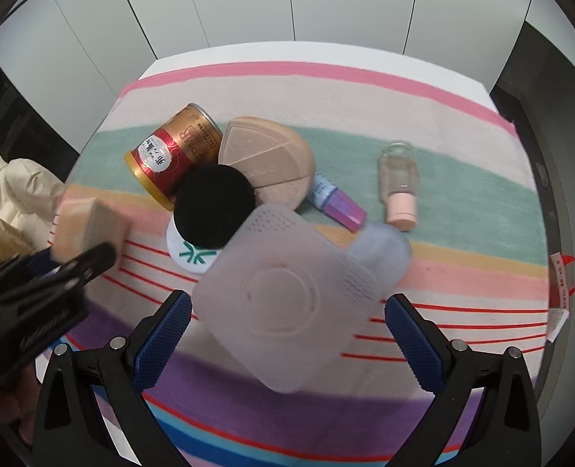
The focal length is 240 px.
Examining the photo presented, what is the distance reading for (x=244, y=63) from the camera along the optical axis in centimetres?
23.3

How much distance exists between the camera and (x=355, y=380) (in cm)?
12.2

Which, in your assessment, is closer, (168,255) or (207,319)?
(207,319)

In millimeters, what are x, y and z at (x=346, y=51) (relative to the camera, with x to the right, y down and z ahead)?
(77, -234, 229)

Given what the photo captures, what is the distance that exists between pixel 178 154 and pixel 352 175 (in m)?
0.123

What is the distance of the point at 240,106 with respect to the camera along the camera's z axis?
8.00 inches

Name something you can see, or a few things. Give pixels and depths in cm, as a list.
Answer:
- frosted box (290, 302): 11.1 cm
- red can (170, 153): 13.0 cm

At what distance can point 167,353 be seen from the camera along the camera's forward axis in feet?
0.260

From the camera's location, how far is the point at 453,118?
0.181m

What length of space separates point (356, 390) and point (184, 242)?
147 mm

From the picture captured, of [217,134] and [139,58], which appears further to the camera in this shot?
[139,58]

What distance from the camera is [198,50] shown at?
10.53 inches

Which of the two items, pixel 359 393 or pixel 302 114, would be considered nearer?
pixel 359 393

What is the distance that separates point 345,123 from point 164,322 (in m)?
0.196

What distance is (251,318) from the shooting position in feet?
0.374

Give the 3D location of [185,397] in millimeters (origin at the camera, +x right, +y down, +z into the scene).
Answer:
(-72, 116, 124)

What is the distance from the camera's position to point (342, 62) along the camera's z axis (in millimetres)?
220

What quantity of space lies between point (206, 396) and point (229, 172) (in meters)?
0.150
